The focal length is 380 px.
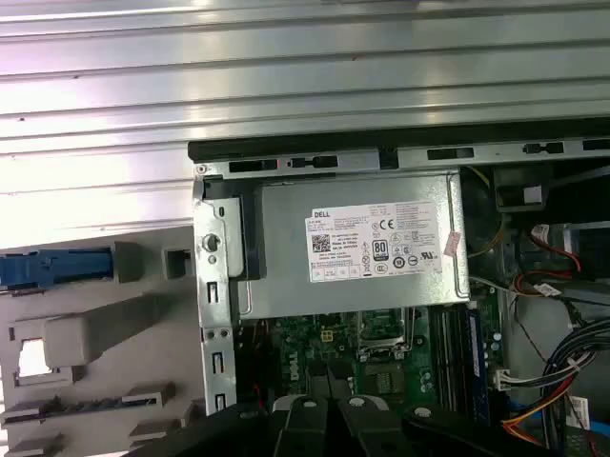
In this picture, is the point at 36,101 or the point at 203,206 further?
the point at 36,101

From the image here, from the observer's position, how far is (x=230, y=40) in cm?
38.8

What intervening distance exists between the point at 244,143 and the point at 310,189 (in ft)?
0.150

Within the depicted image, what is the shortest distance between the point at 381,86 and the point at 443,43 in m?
0.081

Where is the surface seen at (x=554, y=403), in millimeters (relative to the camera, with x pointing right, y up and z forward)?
(210, -143, 312)

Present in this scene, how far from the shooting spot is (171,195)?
379mm

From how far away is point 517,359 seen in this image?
0.374 metres

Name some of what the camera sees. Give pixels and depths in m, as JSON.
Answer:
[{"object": "disk", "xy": [52, 268], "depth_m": 0.252}]

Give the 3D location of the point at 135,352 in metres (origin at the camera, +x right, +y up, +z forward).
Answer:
(-0.162, -0.117, 0.365)

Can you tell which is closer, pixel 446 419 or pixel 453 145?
pixel 446 419

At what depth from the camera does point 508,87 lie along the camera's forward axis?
1.290 feet

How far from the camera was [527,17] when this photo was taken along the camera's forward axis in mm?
397

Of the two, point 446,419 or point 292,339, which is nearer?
point 446,419

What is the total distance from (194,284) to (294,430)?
295mm

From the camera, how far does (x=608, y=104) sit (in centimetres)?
39.6

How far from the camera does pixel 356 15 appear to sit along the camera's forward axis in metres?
0.392

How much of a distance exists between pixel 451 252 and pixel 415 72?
0.248m

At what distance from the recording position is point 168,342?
0.366 meters
